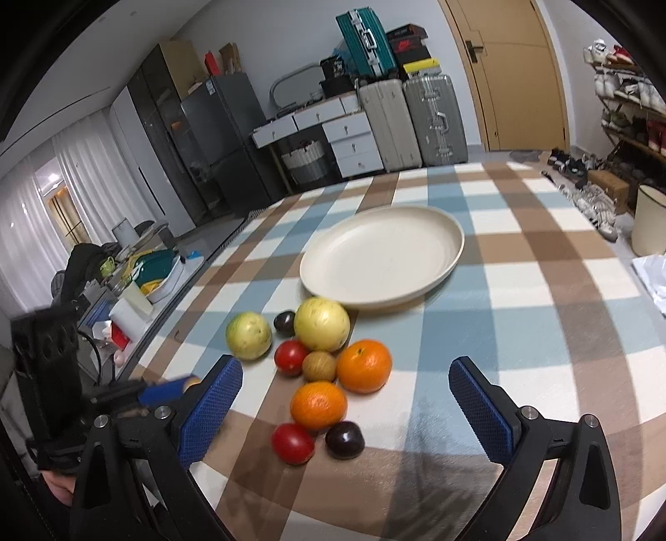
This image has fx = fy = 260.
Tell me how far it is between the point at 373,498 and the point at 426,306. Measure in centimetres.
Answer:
17.4
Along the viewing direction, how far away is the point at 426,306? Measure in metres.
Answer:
0.236
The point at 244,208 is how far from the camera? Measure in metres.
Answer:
2.385
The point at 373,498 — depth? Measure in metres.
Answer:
0.123
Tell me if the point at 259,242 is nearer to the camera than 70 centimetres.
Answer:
yep
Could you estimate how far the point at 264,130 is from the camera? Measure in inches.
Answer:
68.6
